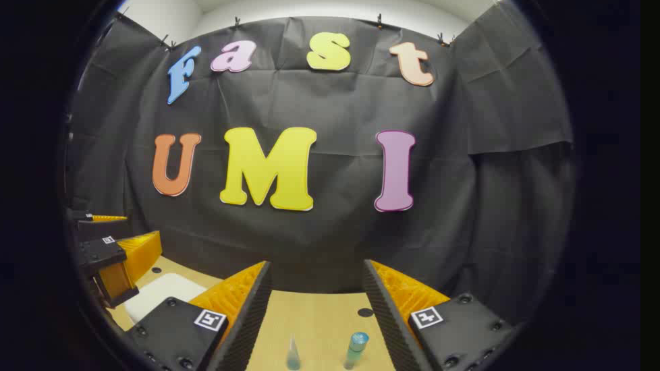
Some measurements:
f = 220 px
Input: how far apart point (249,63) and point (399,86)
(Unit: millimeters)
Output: 679mm
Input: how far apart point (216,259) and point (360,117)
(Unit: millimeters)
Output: 867mm
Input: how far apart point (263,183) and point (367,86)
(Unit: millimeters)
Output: 598mm
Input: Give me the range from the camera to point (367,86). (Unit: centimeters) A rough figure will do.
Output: 77cm
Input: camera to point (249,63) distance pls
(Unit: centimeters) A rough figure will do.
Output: 75cm
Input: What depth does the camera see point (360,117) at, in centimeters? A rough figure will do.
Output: 75cm
